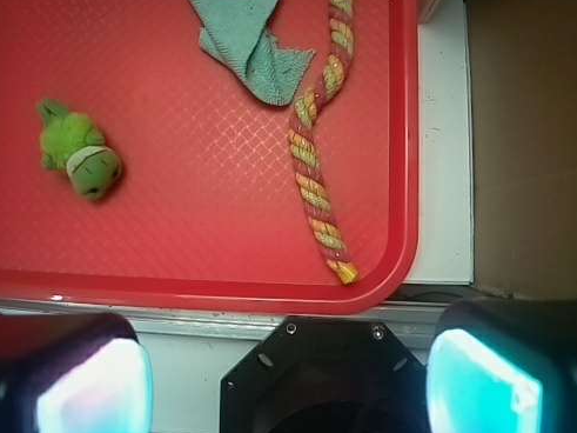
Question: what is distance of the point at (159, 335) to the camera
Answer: 277 millimetres

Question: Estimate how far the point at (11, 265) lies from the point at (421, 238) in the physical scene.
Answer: 301 millimetres

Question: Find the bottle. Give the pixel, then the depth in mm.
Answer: Not in this picture

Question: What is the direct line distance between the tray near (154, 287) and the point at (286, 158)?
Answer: 129 millimetres

